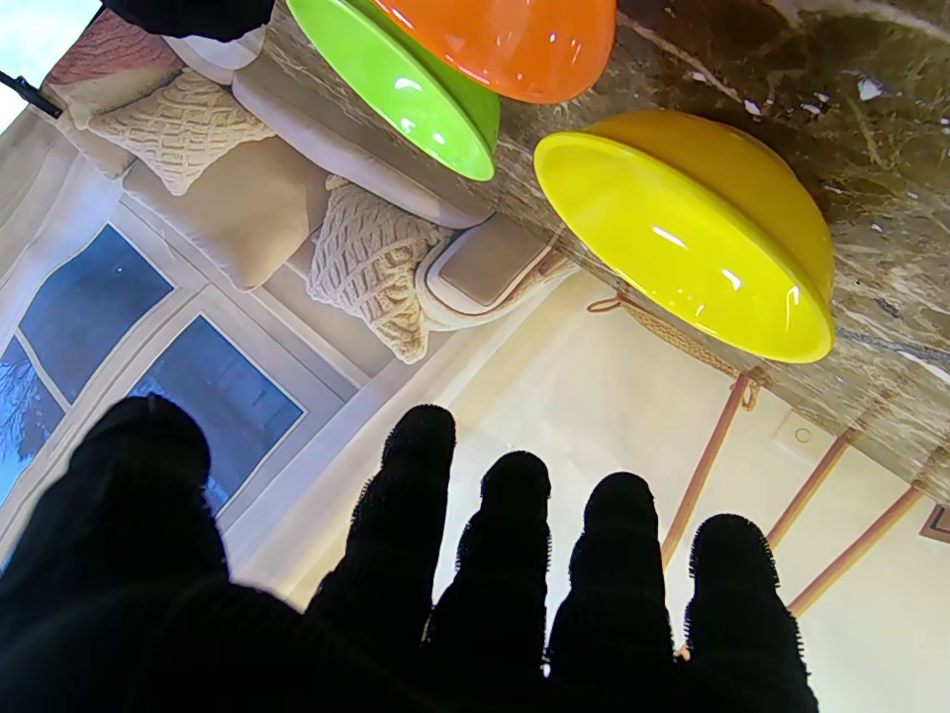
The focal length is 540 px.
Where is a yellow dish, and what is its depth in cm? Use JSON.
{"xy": [728, 255], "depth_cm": 25.8}
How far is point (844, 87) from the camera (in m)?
0.16
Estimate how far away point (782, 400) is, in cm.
51.8
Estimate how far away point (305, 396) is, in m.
0.61
